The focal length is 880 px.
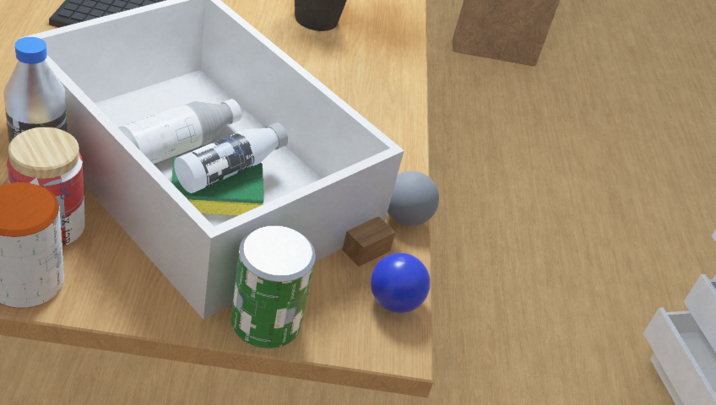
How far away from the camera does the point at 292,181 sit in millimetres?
1093

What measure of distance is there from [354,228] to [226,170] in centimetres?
15.9

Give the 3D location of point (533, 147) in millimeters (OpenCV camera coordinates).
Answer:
(562, -177, 2834)

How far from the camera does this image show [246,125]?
1160 millimetres

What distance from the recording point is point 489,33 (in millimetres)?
3117

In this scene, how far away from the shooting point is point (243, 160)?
1.016 metres

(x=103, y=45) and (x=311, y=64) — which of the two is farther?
(x=311, y=64)

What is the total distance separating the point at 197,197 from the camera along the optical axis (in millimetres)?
1004

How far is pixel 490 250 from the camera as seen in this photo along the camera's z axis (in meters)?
2.441

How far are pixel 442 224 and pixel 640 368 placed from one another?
0.649 metres

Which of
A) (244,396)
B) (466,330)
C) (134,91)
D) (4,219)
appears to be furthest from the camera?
(466,330)

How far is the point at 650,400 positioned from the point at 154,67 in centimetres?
153.2

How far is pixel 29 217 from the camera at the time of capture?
82.8 cm

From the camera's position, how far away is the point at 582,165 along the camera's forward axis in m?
2.806

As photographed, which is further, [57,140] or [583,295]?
[583,295]

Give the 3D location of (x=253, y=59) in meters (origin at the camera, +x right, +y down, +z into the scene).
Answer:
(-0.133, -0.182, 1.125)

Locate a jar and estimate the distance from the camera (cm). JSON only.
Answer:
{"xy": [52, 172], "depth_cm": 87.8}

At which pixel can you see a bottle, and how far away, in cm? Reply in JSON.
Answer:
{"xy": [228, 156], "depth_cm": 100.3}

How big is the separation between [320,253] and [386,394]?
1.097 m
